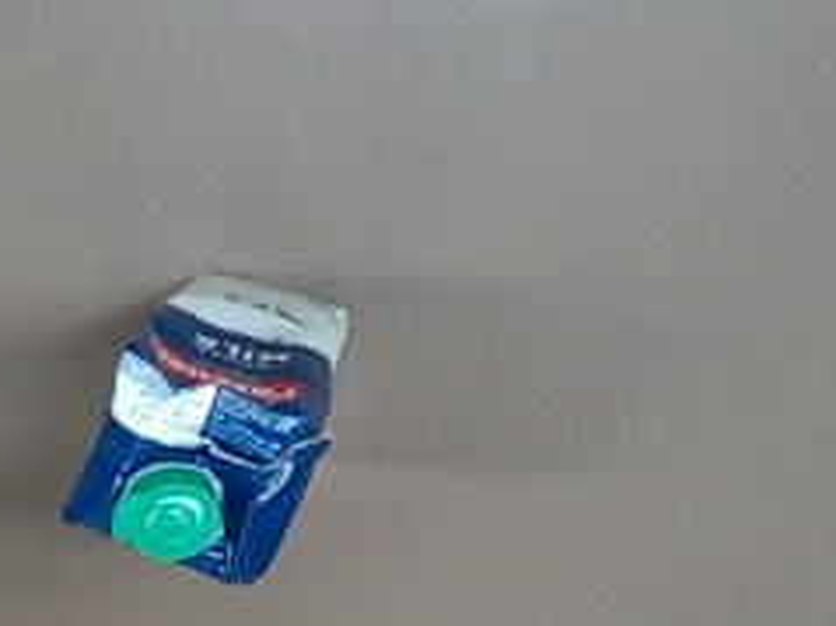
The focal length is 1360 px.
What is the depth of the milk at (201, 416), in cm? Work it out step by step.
Physical size ~ 7.5 cm
Edge pixels: (114, 385), (319, 458)
Size in the image = sqrt((319 - 114)**2 + (458 - 385)**2) = 218 px
Distance from the camera = focal length * physical size / size in the image = 1360 * 7.5 / 218 = 46.8 cm
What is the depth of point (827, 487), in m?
0.63
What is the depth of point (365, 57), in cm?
61.2
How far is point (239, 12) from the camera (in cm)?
61.1
